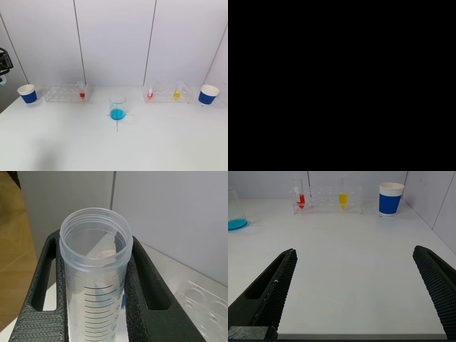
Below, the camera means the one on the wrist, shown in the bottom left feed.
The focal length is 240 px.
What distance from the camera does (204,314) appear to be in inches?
18.08

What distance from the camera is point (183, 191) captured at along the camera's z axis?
1.412ft

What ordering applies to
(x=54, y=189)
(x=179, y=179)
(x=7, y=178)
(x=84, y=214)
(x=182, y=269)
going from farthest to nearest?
1. (x=7, y=178)
2. (x=54, y=189)
3. (x=182, y=269)
4. (x=179, y=179)
5. (x=84, y=214)

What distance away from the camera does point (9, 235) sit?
1.609 meters

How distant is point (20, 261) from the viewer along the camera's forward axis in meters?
1.460

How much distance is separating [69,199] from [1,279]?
0.935 metres

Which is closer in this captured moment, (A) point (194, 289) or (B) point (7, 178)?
(A) point (194, 289)

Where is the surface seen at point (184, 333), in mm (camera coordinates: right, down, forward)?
(20, 23, 75)

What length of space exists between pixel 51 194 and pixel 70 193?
10.0 cm

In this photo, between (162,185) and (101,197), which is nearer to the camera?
(162,185)

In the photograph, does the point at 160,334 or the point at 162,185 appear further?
the point at 162,185

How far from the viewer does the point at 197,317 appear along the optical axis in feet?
1.490

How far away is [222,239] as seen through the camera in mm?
447

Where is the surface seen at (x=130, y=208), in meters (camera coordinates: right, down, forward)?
(0.034, -0.106, 0.526)

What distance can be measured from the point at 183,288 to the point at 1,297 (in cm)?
110.7

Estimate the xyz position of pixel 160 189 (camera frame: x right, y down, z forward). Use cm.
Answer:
(8.5, -12.5, 45.3)

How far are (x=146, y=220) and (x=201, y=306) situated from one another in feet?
0.650

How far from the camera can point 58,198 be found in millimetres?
695

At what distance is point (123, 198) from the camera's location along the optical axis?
520mm

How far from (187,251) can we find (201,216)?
90 millimetres

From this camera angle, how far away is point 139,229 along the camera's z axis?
548 millimetres

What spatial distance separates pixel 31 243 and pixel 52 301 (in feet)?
4.033

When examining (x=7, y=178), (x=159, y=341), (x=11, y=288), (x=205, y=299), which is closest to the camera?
(x=159, y=341)
